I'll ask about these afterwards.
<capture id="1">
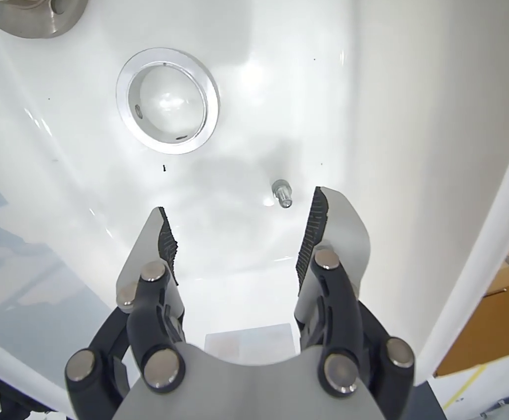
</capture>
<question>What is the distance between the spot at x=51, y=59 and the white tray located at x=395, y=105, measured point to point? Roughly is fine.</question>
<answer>18 centimetres</answer>
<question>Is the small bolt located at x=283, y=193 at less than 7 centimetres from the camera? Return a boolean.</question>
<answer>false</answer>
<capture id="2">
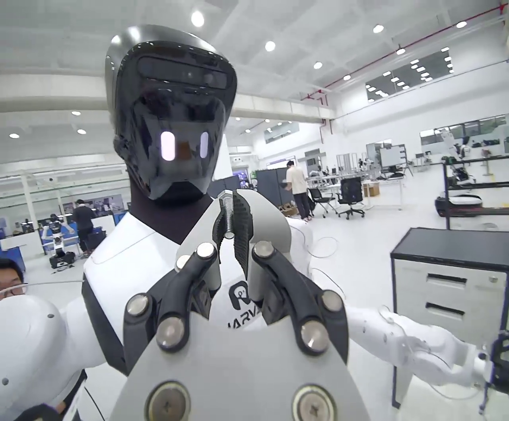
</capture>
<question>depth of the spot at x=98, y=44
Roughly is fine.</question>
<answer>It's roughly 312 centimetres from the lens.</answer>
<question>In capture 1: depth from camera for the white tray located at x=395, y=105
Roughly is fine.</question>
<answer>The depth is 13 centimetres.</answer>
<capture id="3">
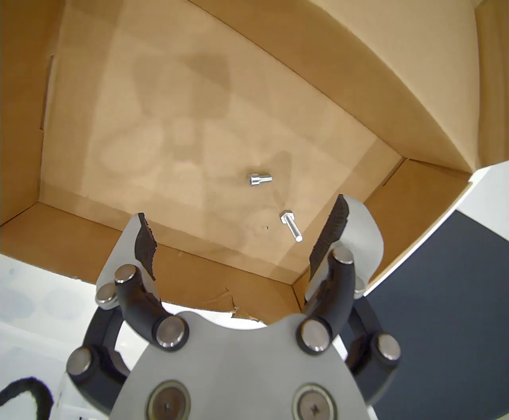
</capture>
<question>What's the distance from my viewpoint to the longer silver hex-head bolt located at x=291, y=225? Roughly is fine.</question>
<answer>I'd say 19 centimetres.</answer>
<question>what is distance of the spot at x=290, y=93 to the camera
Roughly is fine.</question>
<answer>15 centimetres or so.</answer>
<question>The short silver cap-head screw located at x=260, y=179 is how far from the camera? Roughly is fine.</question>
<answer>The camera is 18 centimetres from the short silver cap-head screw located at x=260, y=179.</answer>
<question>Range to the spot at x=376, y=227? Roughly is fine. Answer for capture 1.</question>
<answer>19 centimetres.</answer>
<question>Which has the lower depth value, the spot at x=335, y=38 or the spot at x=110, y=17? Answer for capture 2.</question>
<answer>Looks like the spot at x=110, y=17.</answer>
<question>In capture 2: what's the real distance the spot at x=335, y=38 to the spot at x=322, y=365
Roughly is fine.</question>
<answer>I get 589 centimetres.</answer>
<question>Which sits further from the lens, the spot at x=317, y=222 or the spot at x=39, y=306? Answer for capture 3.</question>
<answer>The spot at x=39, y=306 is the farther one.</answer>
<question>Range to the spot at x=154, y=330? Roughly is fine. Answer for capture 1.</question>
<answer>It's roughly 7 centimetres from the lens.</answer>
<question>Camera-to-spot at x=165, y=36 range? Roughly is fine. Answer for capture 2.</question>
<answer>The camera is 19 centimetres from the spot at x=165, y=36.</answer>
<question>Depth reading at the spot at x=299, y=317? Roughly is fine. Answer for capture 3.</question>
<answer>6 centimetres, roughly.</answer>
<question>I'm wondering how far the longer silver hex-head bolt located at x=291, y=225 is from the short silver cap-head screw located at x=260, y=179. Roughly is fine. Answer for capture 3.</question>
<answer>6 centimetres</answer>
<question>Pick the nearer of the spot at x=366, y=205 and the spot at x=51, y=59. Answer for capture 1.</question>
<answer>It looks like the spot at x=51, y=59 is nearer.</answer>
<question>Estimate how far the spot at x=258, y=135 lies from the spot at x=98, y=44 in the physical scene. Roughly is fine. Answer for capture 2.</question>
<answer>Estimated: 485 centimetres.</answer>
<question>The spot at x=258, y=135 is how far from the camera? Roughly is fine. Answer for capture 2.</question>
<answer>Roughly 691 centimetres from the viewpoint.</answer>
